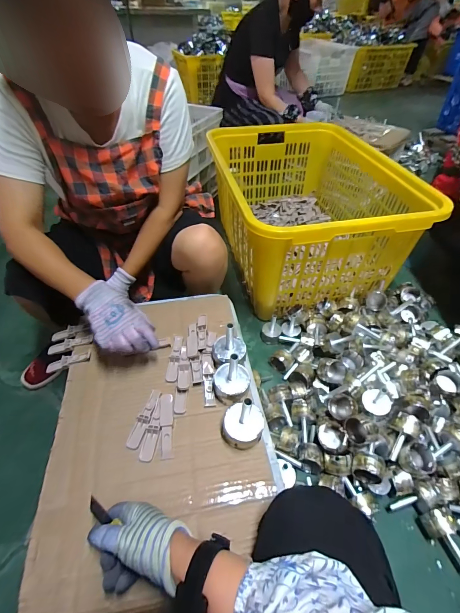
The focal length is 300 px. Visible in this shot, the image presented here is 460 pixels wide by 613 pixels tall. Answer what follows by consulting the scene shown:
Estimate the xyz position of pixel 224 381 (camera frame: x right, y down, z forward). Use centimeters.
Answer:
(-0.9, 13.0, 52.0)

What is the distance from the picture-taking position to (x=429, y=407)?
2.461 feet

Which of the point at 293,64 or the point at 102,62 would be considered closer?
the point at 102,62

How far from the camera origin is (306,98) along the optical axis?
1.704 meters

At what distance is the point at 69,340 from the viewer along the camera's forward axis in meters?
0.625

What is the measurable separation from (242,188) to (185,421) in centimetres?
121.6

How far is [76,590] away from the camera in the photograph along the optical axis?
0.368 metres

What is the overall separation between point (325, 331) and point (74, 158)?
0.802 metres

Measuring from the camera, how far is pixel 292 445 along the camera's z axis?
0.718m

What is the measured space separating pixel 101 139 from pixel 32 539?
68.2 centimetres

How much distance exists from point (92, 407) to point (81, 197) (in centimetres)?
42.5

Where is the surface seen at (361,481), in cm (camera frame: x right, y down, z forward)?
(29.2, 38.8, 67.0)

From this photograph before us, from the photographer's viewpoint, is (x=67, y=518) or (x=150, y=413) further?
(x=150, y=413)

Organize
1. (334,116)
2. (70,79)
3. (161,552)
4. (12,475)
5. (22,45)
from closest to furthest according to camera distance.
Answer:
(161,552), (22,45), (70,79), (12,475), (334,116)

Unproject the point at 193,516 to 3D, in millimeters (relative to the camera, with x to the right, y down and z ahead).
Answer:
(-51, 290, 416)

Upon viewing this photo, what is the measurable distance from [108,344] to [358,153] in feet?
3.835

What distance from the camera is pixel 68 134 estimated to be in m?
0.581

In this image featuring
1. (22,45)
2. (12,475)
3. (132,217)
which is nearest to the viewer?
(22,45)

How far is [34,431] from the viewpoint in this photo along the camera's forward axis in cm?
82.5

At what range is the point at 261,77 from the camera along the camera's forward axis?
1.412 meters

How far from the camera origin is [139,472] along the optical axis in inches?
17.76

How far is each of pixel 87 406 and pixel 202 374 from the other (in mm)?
207

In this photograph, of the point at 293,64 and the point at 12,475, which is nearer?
the point at 12,475
